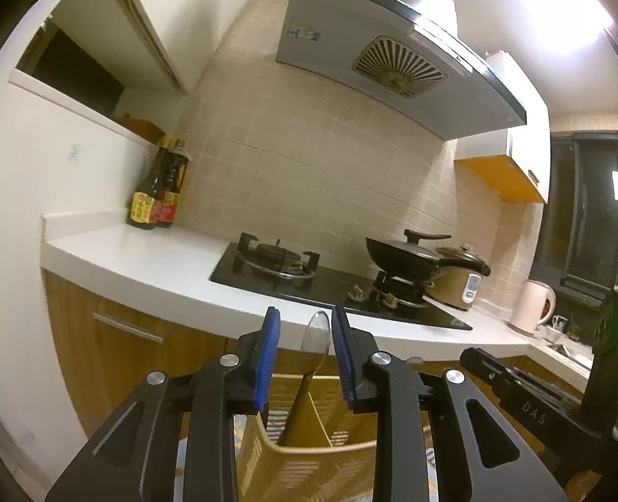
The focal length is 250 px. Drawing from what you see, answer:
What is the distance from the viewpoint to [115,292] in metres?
0.292

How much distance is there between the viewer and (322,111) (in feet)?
2.862

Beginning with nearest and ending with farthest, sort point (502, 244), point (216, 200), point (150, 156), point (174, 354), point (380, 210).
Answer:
1. point (174, 354)
2. point (150, 156)
3. point (216, 200)
4. point (380, 210)
5. point (502, 244)

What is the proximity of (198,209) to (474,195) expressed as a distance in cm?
137.4

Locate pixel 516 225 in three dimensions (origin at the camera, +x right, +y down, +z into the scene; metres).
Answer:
(1.242, -0.158, 1.074)

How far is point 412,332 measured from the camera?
0.461m

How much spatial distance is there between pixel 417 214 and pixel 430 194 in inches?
4.88

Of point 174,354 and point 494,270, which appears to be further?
point 494,270

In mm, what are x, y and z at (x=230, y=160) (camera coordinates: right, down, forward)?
(-293, -336, 836)

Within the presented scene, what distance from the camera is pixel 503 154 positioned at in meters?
0.736

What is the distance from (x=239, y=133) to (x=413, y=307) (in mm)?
847

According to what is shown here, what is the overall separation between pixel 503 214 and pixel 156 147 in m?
1.809

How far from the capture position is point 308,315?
0.406 m

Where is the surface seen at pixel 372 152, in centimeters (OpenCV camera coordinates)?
(26.6, -41.3, 94.9)

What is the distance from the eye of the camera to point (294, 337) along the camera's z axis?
1.193 ft

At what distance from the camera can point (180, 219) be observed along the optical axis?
829 mm

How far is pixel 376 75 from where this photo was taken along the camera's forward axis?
2.443 ft

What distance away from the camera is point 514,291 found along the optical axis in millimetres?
1048

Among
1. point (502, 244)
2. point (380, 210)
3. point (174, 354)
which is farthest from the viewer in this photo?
point (502, 244)

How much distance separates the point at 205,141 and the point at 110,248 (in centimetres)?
59.6

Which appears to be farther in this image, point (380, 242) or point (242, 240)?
point (380, 242)

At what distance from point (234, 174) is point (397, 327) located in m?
0.742

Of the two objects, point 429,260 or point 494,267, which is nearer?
point 429,260
